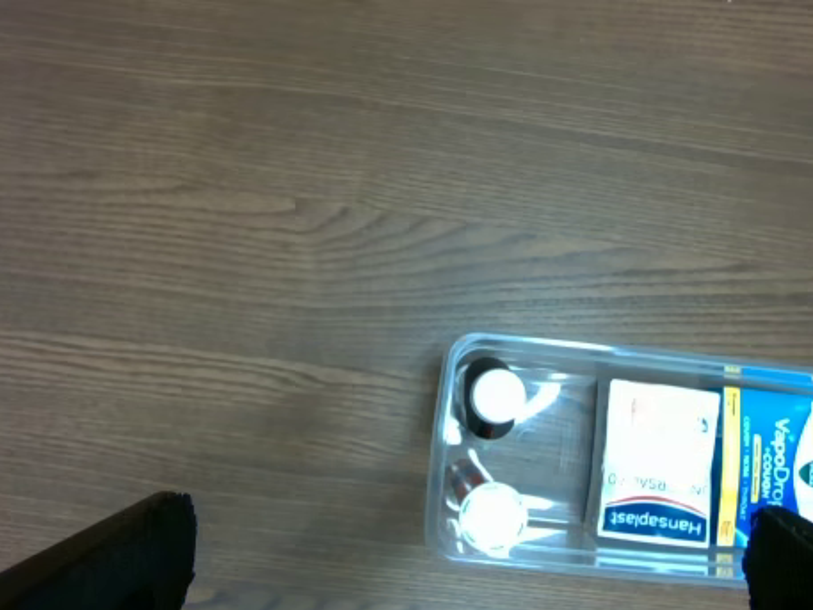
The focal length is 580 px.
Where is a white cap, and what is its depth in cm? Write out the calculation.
Location: (499, 388)
Endpoints: (470, 396), (525, 396)
Apparent size = 525 - 470 = 55 px
Real size ~ 3.0 cm
Depth = focal length * real size / apparent size = 580 * 3.0 / 55 = 31.6 cm
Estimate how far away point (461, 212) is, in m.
0.453
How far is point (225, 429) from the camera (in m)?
0.410
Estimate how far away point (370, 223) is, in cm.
44.4
